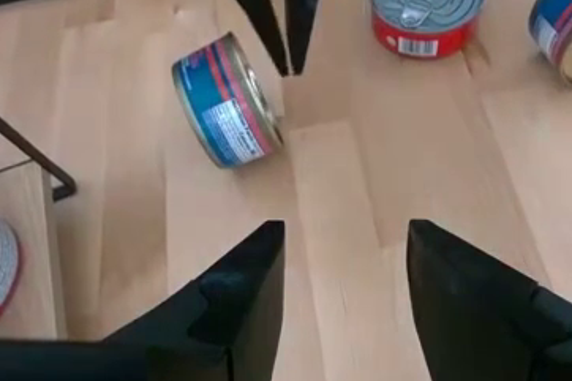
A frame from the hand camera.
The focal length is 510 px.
### What's the distance from the claw tips to the upright red tin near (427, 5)? I need it in m. Just the number.
0.309

